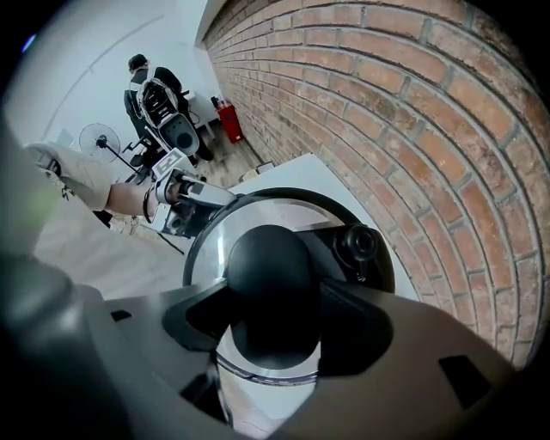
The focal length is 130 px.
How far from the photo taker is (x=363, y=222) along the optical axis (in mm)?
351

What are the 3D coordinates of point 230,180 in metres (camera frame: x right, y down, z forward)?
(-0.523, -0.418, 1.447)

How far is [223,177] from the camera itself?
1488 millimetres

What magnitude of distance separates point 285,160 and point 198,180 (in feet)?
2.248

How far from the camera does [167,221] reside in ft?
0.572

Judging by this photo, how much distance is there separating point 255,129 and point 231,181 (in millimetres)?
659

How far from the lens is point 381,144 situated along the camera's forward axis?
21.8cm

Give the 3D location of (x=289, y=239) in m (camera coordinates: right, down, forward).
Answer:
(0.010, 0.017, 0.099)

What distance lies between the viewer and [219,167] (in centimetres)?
157.6

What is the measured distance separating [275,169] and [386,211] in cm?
37.5

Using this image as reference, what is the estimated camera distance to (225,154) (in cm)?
166.9

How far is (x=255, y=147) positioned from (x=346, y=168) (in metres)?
1.198

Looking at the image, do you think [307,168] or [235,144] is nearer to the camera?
[307,168]

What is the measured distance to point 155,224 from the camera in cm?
16.9

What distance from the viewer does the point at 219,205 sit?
0.178m

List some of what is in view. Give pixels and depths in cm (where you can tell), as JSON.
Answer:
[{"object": "black valve", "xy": [356, 244]}, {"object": "round black knob", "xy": [270, 284], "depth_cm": 8.6}, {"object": "lid", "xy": [215, 249]}]

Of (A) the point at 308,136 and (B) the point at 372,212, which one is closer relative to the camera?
(B) the point at 372,212
